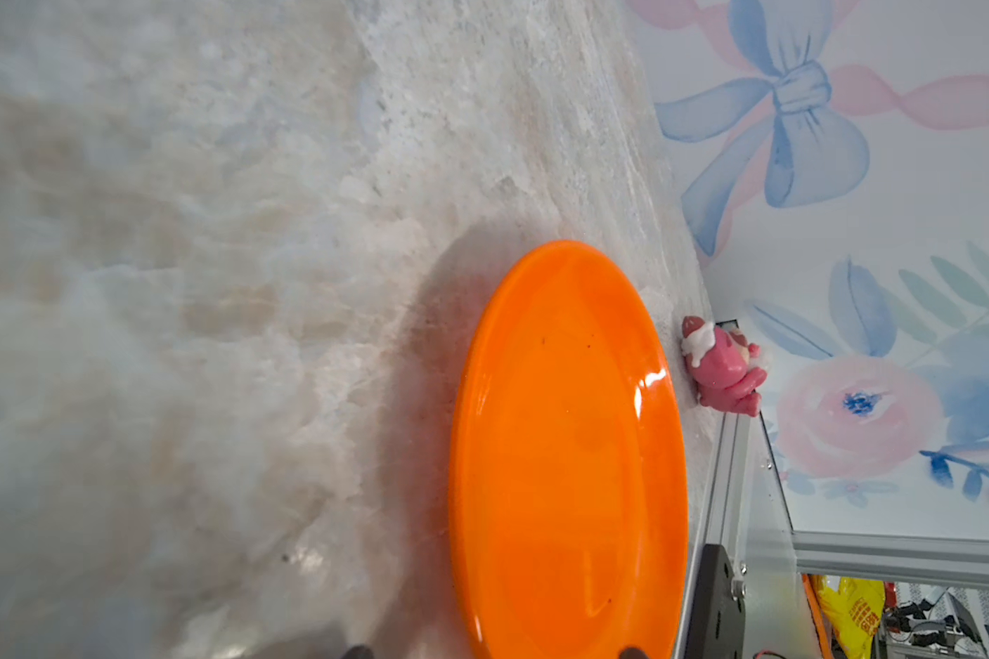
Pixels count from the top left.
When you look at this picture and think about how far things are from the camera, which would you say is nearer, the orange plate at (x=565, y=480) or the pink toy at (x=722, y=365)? the orange plate
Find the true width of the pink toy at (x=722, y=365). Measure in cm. 5.3cm
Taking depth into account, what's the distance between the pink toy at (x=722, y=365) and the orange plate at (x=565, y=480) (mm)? 161mm
